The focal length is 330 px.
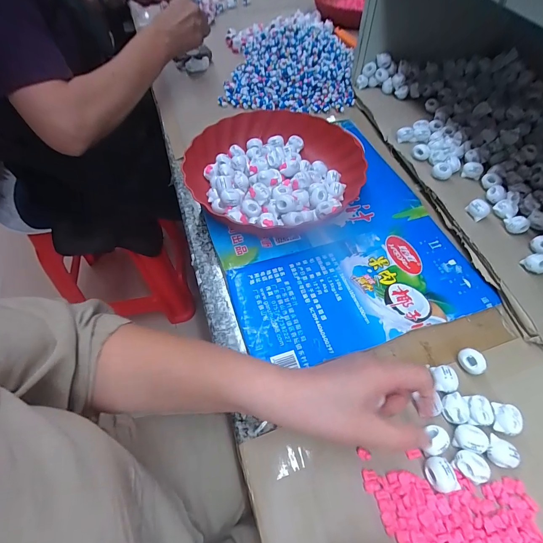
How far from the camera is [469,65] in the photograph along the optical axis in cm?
62.7

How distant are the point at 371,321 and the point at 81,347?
0.927 ft

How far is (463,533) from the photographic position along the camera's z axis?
0.253 meters

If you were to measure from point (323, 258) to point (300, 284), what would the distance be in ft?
0.160

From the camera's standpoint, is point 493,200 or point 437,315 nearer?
point 437,315

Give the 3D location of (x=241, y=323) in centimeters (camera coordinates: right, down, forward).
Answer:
(-3.3, 5.7, 36.4)

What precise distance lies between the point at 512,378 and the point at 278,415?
0.829 feet

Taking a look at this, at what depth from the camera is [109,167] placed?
2.449ft

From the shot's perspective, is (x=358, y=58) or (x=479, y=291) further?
(x=358, y=58)

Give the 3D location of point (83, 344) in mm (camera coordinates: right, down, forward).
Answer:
(-157, 61, 276)

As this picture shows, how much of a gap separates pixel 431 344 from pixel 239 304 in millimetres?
212

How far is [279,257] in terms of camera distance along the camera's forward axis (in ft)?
1.371

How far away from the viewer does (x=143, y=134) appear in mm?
676

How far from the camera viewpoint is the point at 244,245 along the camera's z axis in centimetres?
42.8

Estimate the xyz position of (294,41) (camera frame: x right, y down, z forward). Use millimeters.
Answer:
(47, -463, 663)

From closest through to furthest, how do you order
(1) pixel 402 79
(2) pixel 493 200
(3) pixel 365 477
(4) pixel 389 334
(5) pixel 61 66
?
1. (3) pixel 365 477
2. (4) pixel 389 334
3. (2) pixel 493 200
4. (5) pixel 61 66
5. (1) pixel 402 79

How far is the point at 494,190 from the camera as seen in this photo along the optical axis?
0.440m

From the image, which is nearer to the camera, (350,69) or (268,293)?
(268,293)

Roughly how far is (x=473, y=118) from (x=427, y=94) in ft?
0.338

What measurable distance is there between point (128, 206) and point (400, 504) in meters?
0.856

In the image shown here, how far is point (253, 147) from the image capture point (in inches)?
20.47

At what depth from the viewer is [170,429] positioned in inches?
17.17

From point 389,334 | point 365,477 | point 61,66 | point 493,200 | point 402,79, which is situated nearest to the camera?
point 365,477
